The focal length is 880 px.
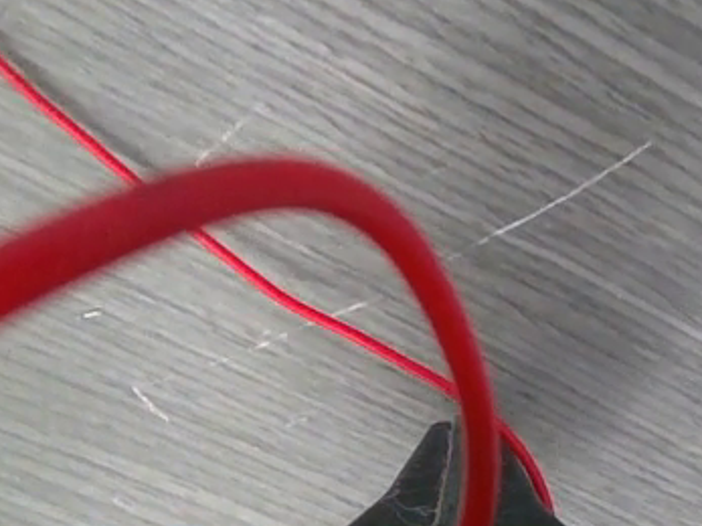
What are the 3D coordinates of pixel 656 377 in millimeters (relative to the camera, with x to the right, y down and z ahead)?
(53, 20, 146)

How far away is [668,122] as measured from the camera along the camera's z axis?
13.1 centimetres

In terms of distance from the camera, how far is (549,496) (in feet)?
0.511

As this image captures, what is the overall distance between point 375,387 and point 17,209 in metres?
0.064

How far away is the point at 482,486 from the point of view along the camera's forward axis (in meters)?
0.110

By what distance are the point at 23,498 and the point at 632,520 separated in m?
0.115

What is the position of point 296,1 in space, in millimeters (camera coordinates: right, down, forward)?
(-7, -37, 133)

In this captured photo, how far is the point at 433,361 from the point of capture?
15.0 centimetres

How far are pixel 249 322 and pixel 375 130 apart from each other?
3.9 centimetres

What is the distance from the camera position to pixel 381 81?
0.135 m

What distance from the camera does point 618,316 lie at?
0.143 meters

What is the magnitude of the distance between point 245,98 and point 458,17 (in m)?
0.034

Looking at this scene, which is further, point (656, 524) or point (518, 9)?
point (656, 524)

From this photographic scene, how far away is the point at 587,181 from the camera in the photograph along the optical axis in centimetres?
13.6

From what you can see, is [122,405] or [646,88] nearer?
[646,88]

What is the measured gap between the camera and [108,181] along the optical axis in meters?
0.146

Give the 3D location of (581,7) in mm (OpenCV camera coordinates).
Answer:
(34, -37, 127)

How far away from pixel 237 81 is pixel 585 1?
0.053 meters

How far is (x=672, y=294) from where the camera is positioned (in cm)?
14.0
